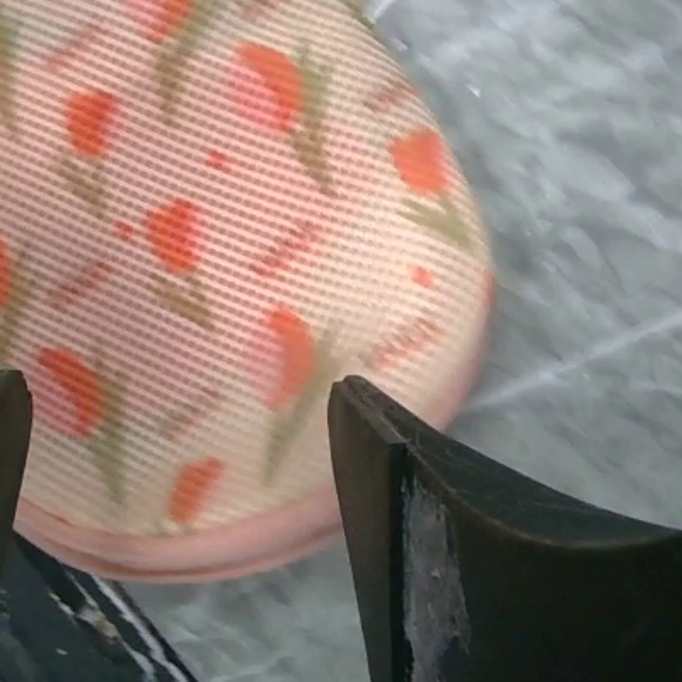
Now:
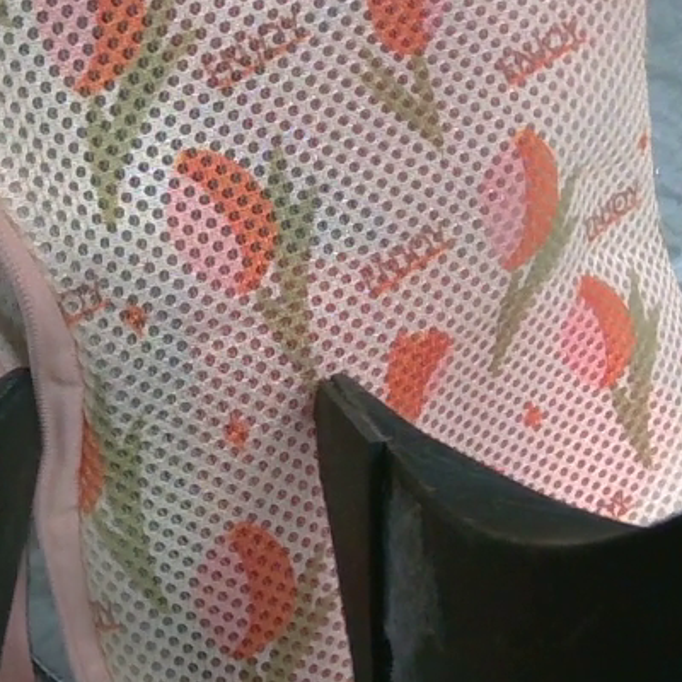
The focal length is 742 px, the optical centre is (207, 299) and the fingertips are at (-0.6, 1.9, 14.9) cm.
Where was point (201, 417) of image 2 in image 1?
out of view
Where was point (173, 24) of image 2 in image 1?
out of view
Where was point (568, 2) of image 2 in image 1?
out of view
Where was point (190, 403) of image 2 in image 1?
out of view
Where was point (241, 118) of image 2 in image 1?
out of view
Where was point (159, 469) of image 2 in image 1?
out of view
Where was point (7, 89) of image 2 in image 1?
out of view
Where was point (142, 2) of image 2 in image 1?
out of view
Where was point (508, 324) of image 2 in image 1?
[173, 85]
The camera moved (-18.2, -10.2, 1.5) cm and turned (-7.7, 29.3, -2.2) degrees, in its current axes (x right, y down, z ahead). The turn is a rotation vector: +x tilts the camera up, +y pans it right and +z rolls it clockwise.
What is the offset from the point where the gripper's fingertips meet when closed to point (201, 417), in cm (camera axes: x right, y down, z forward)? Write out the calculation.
In image 1: out of view, so can't triangulate
Depth by eye ≈ 14.7 cm
Right of the camera = (x − centre x) × depth ÷ focal length = (201 − 207) × 14.7 ÷ 742 = -0.1 cm
Down from the camera = (y − centre y) × depth ÷ focal length = (417 − 299) × 14.7 ÷ 742 = 2.3 cm
From the fingertips = (right, down, depth) − fingertips = (-0.1, 2.3, 14.7) − (-0.6, 1.9, 14.9) = (0.5, 0.4, -0.2) cm
Between the fingers? yes
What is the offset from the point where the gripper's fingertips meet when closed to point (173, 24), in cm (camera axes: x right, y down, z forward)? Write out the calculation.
In image 1: out of view, so can't triangulate
Depth by eye ≈ 13.9 cm
Right of the camera = (x − centre x) × depth ÷ focal length = (173 − 207) × 13.9 ÷ 742 = -0.6 cm
Down from the camera = (y − centre y) × depth ÷ focal length = (24 − 299) × 13.9 ÷ 742 = -5.2 cm
From the fingertips = (right, down, depth) − fingertips = (-0.6, -5.2, 13.9) − (-0.6, 1.9, 14.9) = (0.0, -7.1, -1.0) cm
Between the fingers? no
